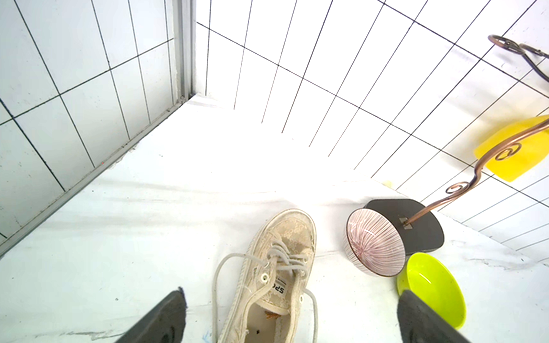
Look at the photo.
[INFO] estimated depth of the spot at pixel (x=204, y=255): 313 millimetres.
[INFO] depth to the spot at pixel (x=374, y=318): 330 millimetres.
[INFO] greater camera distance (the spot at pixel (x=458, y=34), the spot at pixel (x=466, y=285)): The spot at pixel (x=466, y=285).
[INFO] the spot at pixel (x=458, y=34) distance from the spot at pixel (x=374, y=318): 451 millimetres.
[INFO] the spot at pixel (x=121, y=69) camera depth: 372 millimetres.
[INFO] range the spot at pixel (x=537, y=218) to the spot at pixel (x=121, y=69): 934 millimetres.
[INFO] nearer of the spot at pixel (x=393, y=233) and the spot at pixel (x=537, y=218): The spot at pixel (x=393, y=233).
